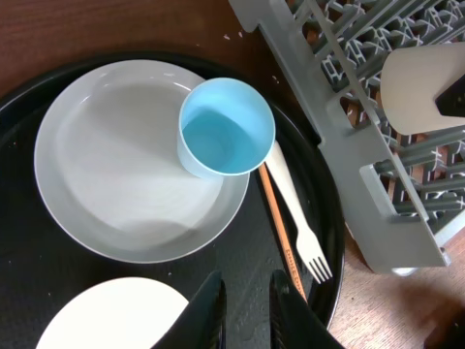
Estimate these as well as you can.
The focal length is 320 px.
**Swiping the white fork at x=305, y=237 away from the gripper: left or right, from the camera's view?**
right

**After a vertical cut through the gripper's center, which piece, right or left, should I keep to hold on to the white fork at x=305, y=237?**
right

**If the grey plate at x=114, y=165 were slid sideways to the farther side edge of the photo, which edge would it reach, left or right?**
right

